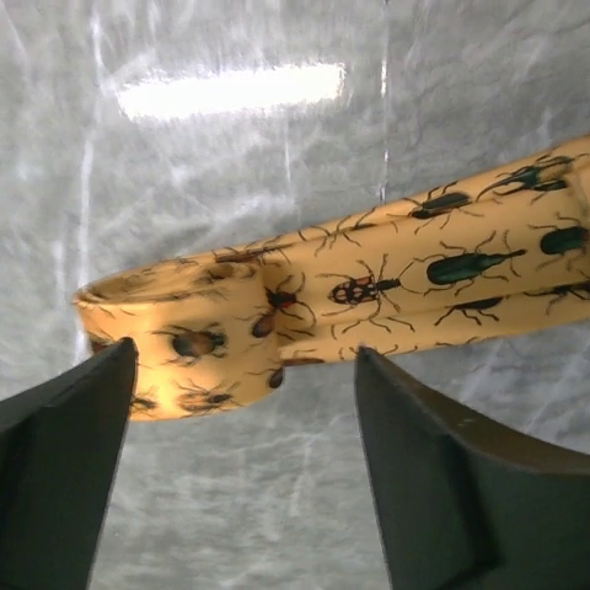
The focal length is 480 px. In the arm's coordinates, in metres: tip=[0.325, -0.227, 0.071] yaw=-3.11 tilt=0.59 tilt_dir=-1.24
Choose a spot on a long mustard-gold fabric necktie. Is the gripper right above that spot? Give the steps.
Long mustard-gold fabric necktie: at (540, 242)
Spot straight below the gripper: (260, 327)
Gap right in the picture ≈ 0.092 m
Gap up in the picture ≈ 0.031 m
Picture right, in the arm's axes = (cos(yaw), sin(yaw)) = (cos(-3.11), sin(-3.11)) = (-1.000, -0.032)
Picture up, in the arm's axes = (-sin(yaw), cos(yaw)) = (0.032, -1.000)
Move = gap right × picture right + gap up × picture up = 0.092 × (-1.000, -0.032) + 0.031 × (0.032, -1.000) = (-0.091, -0.034) m
Goal = tip + move = (0.325, -0.227) + (-0.091, -0.034) = (0.234, -0.261) m
Length of the move = √((-0.091)² + (-0.034)²) = 0.097 m
Lined up (within 0.02 m)? 0.097 ≥ 0.02, so no
